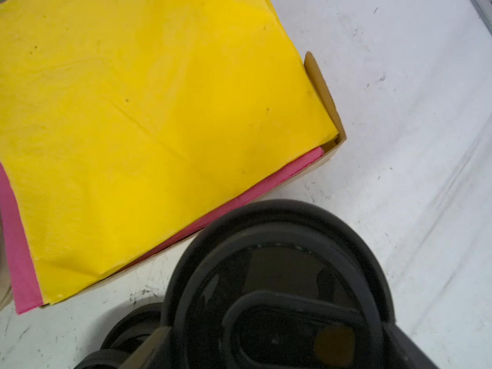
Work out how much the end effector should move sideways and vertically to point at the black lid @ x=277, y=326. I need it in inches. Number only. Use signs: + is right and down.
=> +0.0, -0.3
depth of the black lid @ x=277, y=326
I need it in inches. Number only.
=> 3.6
